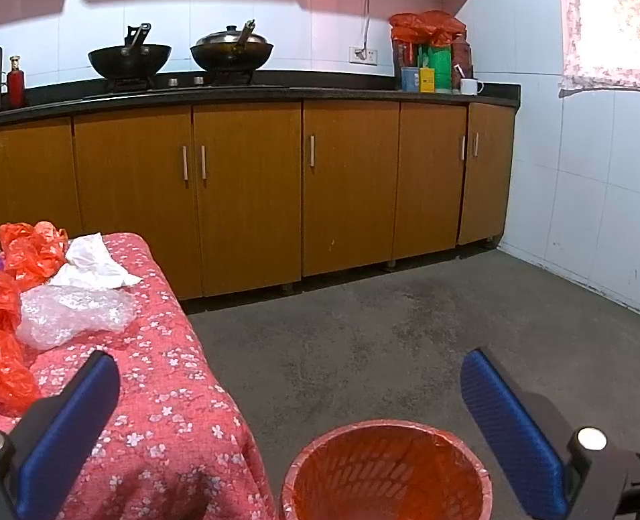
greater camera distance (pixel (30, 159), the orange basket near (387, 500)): pixel (30, 159)
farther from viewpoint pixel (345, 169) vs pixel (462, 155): pixel (462, 155)
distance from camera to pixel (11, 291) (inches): 12.0
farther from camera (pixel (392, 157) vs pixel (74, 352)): pixel (392, 157)
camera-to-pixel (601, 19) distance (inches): 48.6
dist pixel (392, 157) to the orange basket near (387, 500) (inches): 49.4
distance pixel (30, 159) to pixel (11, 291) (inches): 37.2
